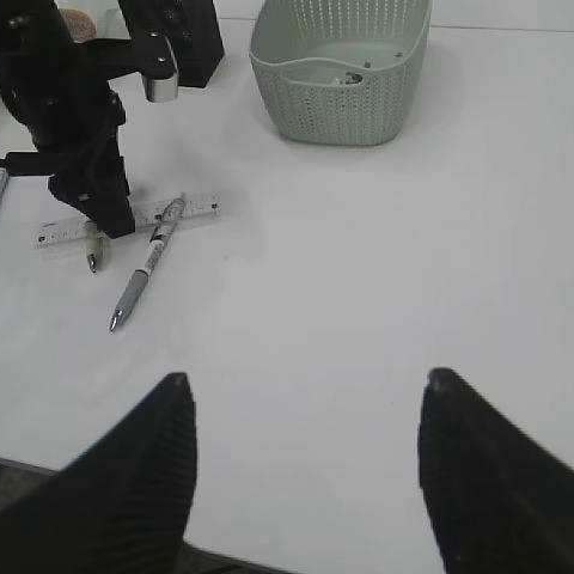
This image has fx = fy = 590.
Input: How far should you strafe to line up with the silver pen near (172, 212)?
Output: left by 109 mm
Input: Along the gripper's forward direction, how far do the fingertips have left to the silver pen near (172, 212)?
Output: ~398 mm
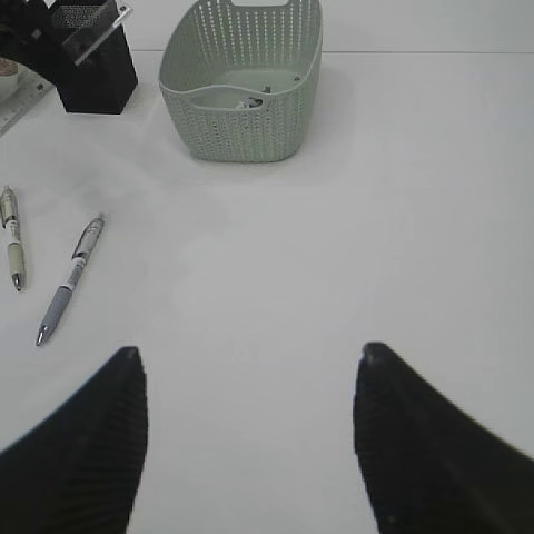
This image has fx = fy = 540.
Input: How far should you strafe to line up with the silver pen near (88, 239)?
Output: left by 142 mm
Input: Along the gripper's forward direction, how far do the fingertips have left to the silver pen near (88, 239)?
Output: ~372 mm
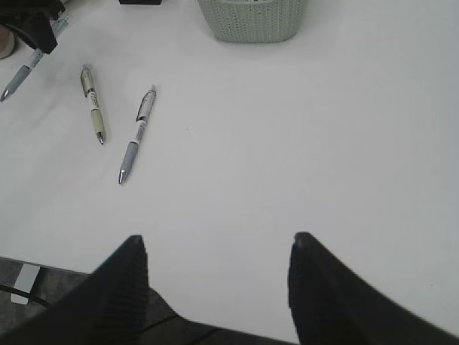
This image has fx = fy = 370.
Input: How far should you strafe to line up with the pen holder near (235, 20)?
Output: right by 34 mm
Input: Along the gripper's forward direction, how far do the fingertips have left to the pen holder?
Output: ~416 mm
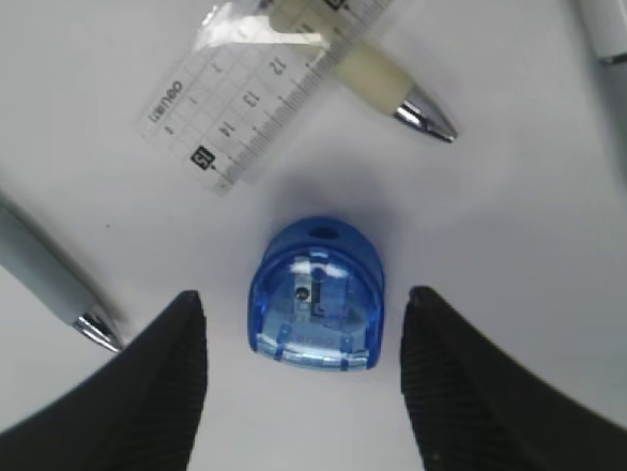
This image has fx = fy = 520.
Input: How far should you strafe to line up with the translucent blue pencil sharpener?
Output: right by 5 mm
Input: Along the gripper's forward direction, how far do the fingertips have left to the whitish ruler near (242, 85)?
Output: ~25 mm
